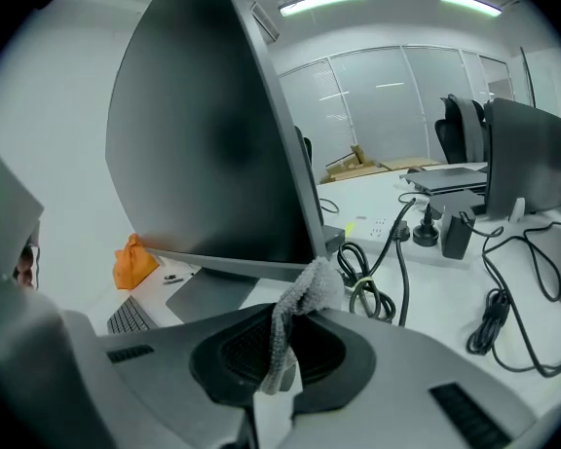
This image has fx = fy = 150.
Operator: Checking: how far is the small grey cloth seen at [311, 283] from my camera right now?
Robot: 0.078 metres
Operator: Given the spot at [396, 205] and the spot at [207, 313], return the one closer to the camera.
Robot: the spot at [207, 313]
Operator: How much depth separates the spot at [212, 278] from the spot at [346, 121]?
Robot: 1.577 metres
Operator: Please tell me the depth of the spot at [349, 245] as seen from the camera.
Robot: 0.220 metres
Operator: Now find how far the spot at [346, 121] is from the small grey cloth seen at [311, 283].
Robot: 2.625 metres
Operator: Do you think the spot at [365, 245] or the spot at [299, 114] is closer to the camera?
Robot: the spot at [365, 245]
